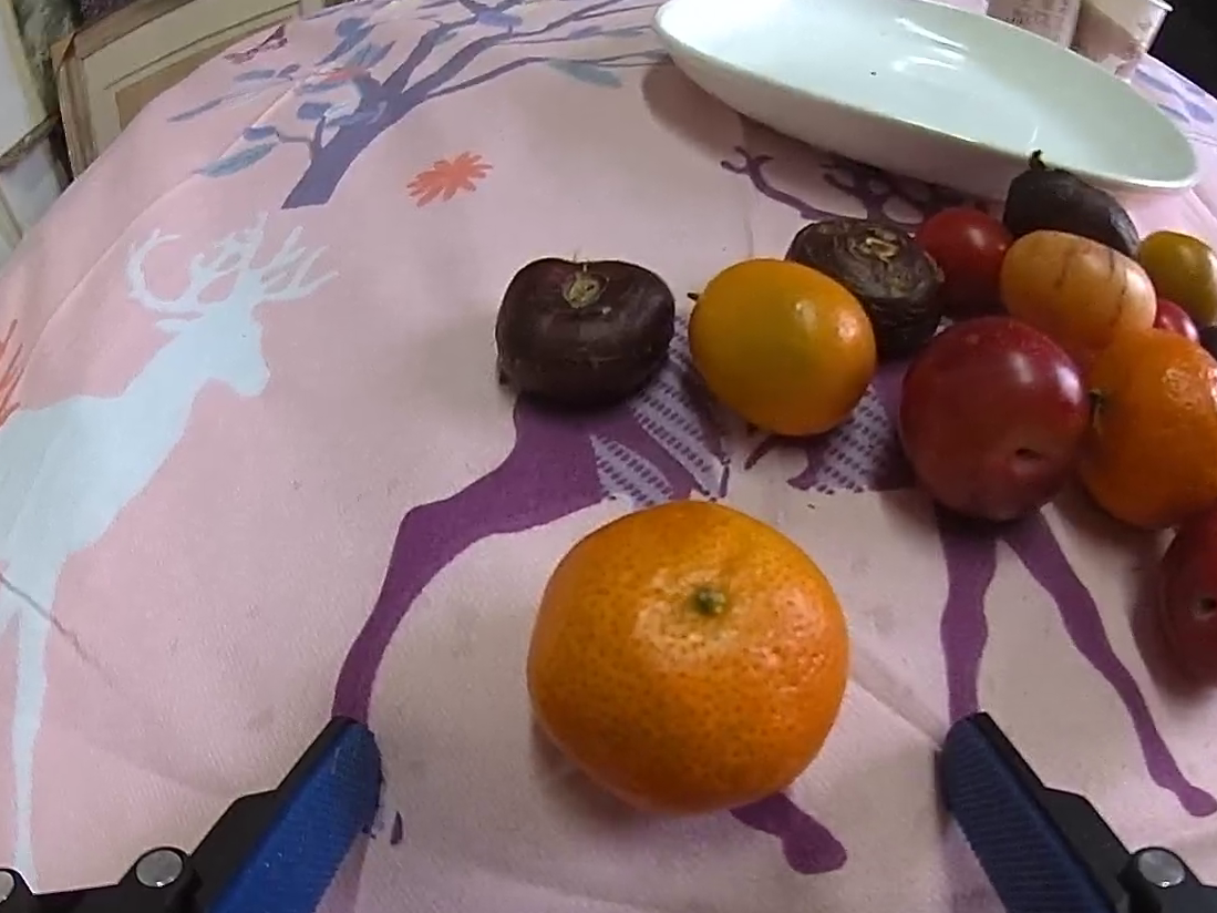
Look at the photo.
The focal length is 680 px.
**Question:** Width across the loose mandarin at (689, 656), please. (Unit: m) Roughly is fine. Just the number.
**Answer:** 0.05

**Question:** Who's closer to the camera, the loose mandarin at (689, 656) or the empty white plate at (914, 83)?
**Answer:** loose mandarin

